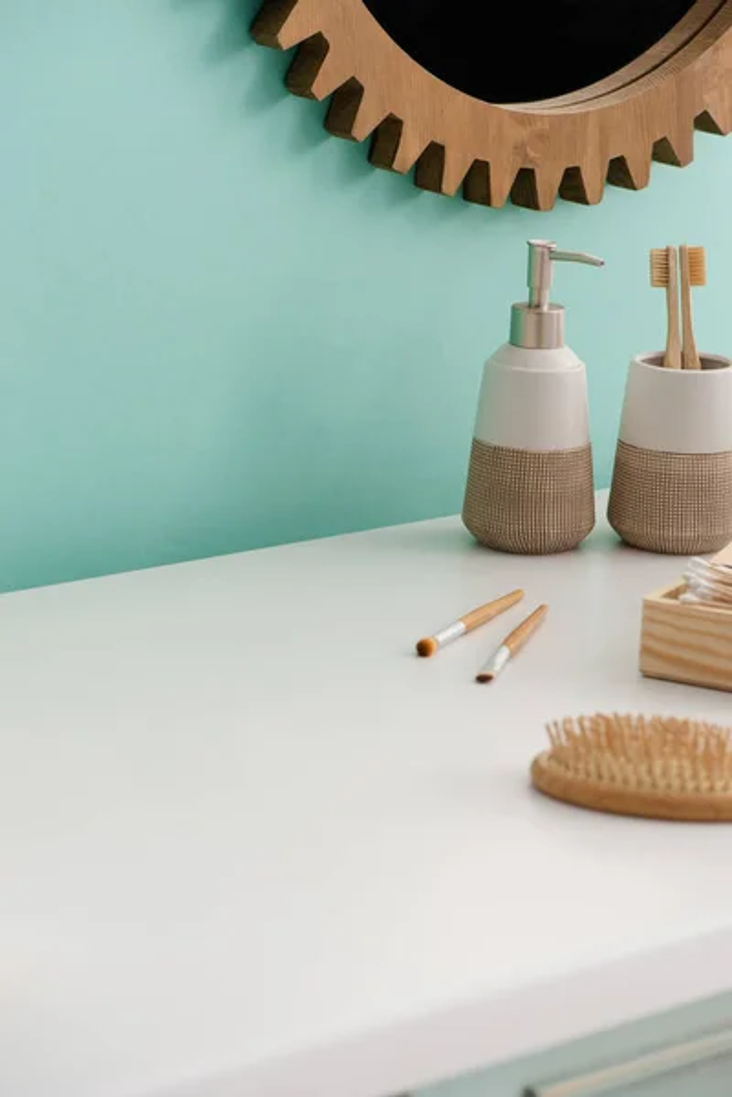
Operator: Okay, and how long is the dispenser nozzle @ column 538, row 306 (feet)?
Robot: 0.2
Operator: Check whether the soap dispenser measures more than 0.1 feet from side to side. Write 1 for yes and 0 for no.
Robot: 1
Operator: Actual length of the soap dispenser, please. I need it in feet.
Robot: 0.6
Operator: What's the camera's distance to the bamboo toothbrush @ column 672, row 298 (feet)?
Robot: 4.7
Operator: What depth does the camera see the dispenser nozzle @ column 538, row 306 at (feet)?
Robot: 4.6
